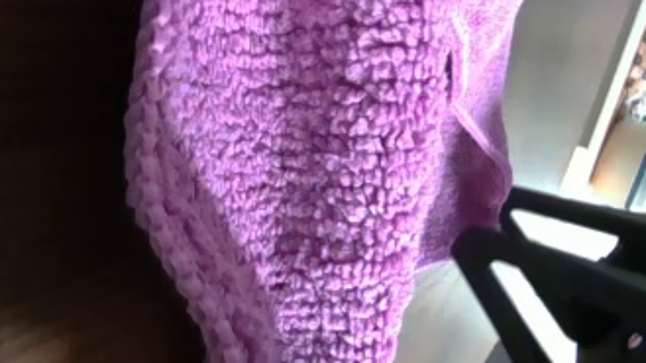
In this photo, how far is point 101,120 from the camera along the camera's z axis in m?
0.087

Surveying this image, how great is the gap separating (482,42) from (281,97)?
0.133m

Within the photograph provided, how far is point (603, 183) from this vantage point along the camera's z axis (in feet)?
4.137

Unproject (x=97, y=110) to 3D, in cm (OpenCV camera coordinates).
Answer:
(-3.1, -1.0, 8.5)

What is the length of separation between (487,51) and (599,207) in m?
0.102

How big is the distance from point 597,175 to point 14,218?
1305 millimetres

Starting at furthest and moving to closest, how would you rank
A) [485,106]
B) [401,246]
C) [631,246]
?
[631,246], [485,106], [401,246]

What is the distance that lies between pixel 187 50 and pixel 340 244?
0.045 metres

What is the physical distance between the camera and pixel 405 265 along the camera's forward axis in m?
0.122

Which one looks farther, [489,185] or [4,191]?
[489,185]

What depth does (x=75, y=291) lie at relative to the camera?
0.095 meters

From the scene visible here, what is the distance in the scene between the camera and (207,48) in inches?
3.56

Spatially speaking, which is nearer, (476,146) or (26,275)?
(26,275)

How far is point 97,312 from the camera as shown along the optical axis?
3.99 inches

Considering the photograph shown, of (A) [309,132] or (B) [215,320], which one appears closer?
(B) [215,320]

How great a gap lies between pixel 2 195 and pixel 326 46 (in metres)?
0.053

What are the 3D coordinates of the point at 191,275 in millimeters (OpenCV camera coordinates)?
(-18, 12, 83)

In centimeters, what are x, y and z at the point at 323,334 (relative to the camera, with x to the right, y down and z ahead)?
(0.0, 2.8, 11.7)

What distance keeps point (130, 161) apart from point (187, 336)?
0.193ft

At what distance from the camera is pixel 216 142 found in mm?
96

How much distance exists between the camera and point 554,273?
222 mm

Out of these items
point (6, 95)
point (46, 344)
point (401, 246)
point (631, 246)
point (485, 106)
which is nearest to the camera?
point (6, 95)

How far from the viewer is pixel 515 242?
22.9 cm
